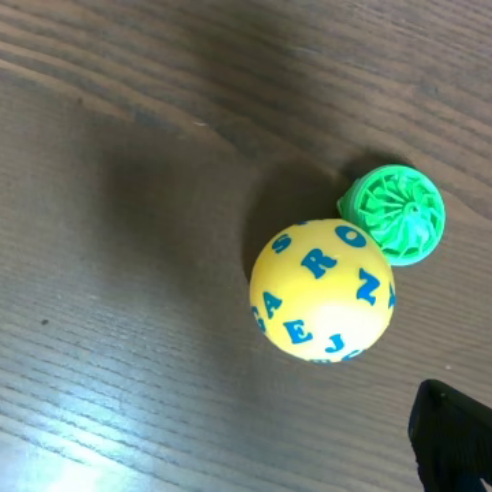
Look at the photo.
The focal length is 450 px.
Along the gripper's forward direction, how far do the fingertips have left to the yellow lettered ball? 8.7 centimeters
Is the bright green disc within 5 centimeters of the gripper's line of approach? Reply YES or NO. NO
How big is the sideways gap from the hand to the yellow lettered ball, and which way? Right: 5.3 centimeters
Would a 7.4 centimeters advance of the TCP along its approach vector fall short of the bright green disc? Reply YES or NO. YES
